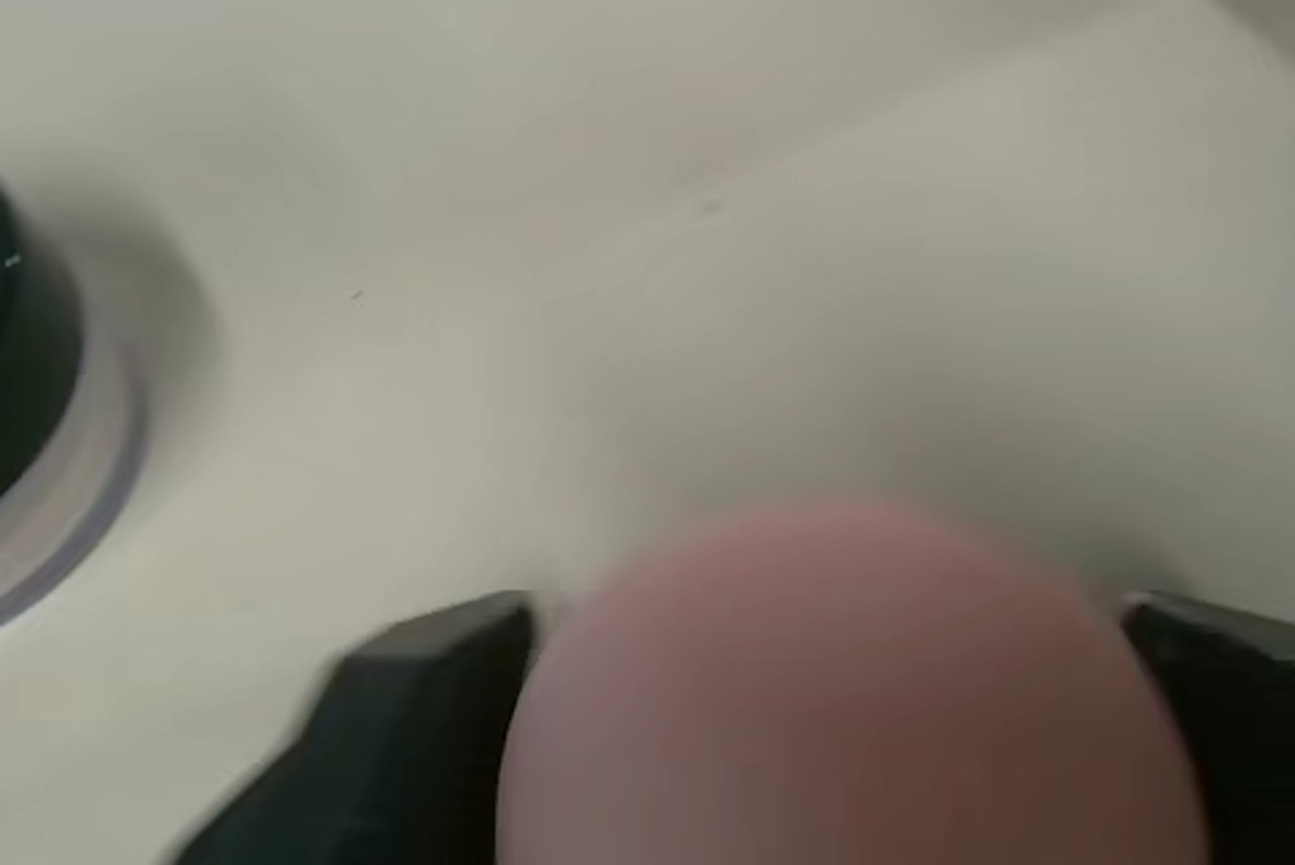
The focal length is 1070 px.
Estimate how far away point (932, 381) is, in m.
0.12
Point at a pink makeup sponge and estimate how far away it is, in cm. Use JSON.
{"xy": [854, 836], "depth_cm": 7.2}
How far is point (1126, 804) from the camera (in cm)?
7.5
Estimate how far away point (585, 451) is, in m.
0.11
